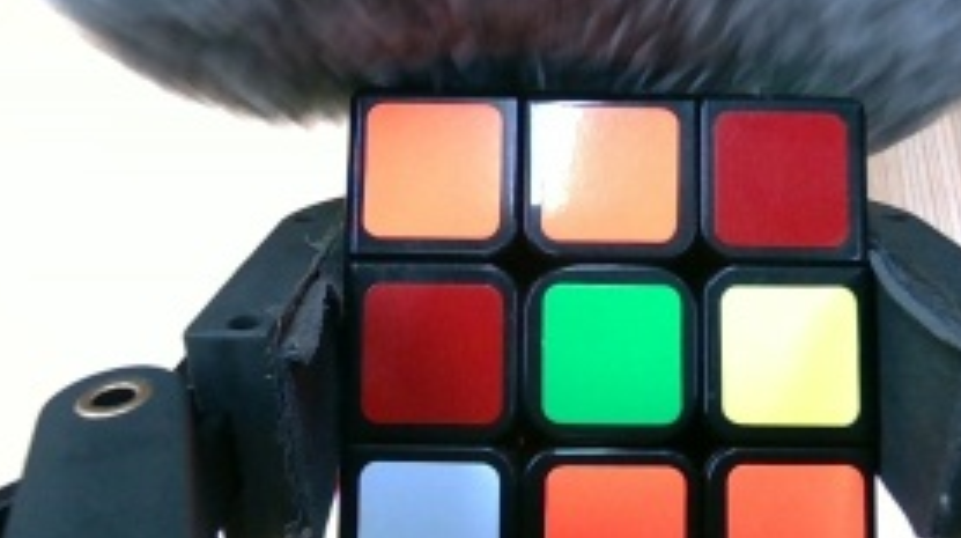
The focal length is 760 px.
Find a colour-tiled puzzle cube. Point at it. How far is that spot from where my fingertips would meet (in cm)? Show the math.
Where the fingertips would meet: pixel (608, 281), depth ~ 11.2 cm
Colour-tiled puzzle cube: pixel (608, 421), depth ~ 8.6 cm
Ahead = object depth - fingertip depth = 8.6 - 11.2 = -2.6 cm
Right of the fingertips ~ -0.2 cm
Down from the fingertips ~ 1.6 cm
Distance = sqrt(ahead**2 + right**2 + down**2) = sqrt((-2.6)**2 + (-0.2)**2 + 1.6**2) = 3.1 cm
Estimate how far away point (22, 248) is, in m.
0.297
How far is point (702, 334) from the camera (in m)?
0.088
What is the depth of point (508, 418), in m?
0.086
